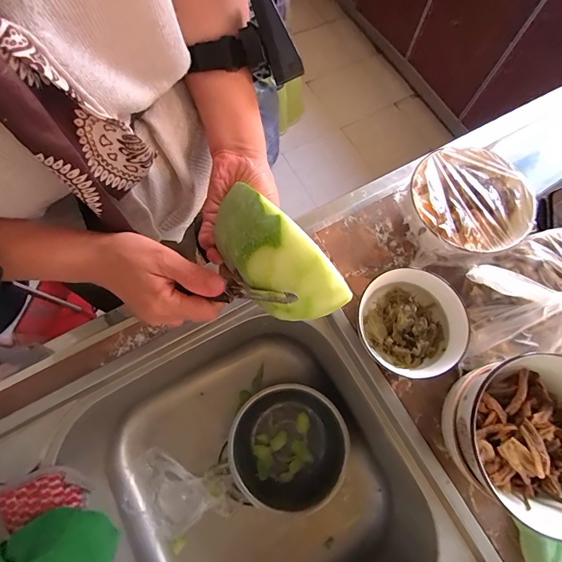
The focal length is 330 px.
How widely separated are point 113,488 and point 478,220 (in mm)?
614

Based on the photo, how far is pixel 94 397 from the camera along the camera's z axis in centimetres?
40.0

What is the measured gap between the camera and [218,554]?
0.500 m

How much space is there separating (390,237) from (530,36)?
3.737 ft

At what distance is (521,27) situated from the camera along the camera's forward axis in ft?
3.528

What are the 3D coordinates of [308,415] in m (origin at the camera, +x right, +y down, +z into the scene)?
(0.046, 0.227, 0.562)

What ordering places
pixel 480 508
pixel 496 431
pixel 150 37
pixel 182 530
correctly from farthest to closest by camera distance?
pixel 182 530, pixel 480 508, pixel 496 431, pixel 150 37

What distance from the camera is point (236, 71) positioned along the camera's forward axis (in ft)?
0.999

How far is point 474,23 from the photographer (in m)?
1.188

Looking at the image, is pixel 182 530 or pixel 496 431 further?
pixel 182 530

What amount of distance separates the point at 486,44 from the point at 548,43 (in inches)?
8.87

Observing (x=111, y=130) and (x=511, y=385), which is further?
(x=511, y=385)

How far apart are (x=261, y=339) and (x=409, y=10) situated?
4.977 feet

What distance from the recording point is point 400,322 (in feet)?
1.303

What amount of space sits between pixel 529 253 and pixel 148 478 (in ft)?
2.017

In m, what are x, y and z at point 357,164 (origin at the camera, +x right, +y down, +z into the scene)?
(0.346, -0.527, 1.497)

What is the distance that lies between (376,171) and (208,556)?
1409 millimetres

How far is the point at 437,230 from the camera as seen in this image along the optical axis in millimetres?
389

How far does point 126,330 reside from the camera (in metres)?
0.422

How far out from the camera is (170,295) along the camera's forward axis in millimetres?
267

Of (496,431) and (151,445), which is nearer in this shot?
(496,431)

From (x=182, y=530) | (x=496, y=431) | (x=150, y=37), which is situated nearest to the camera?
(x=150, y=37)

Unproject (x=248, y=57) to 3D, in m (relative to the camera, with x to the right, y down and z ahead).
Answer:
(-0.029, -0.201, 0.299)
